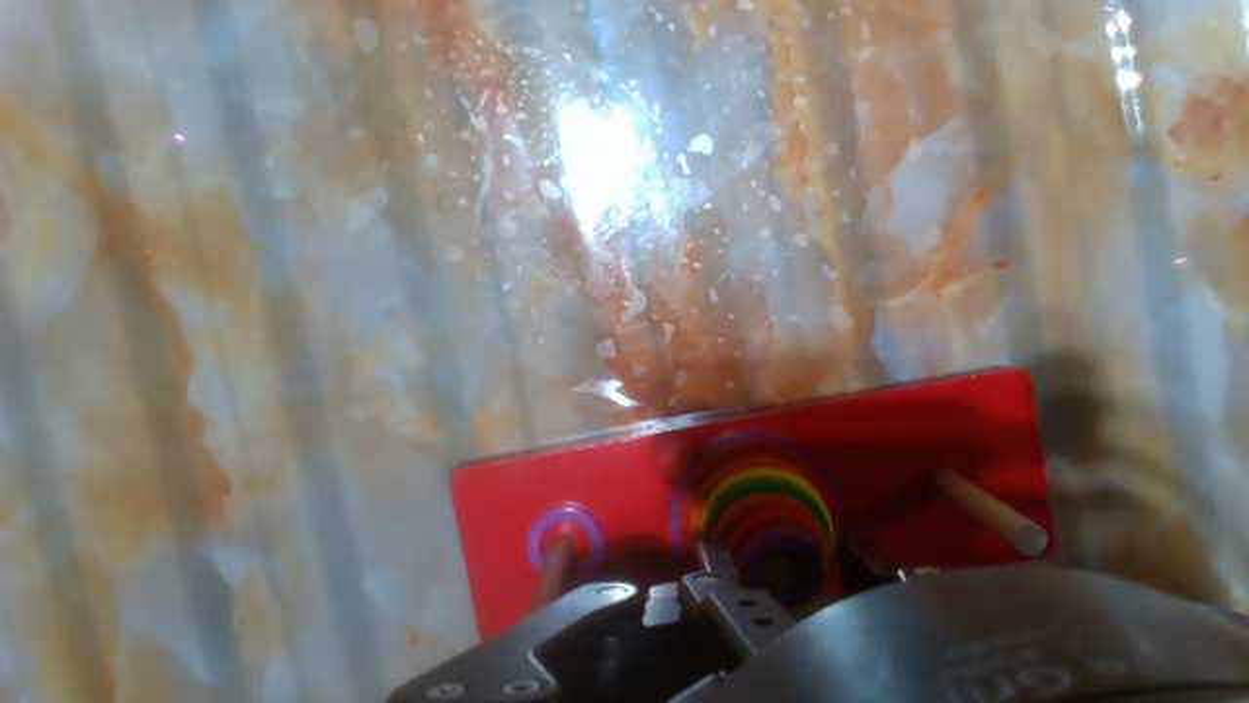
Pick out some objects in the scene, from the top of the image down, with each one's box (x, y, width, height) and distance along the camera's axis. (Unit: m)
- red peg board: [451, 369, 605, 270]; 0.270 m
- purple ring: [527, 506, 78, 66]; 0.269 m

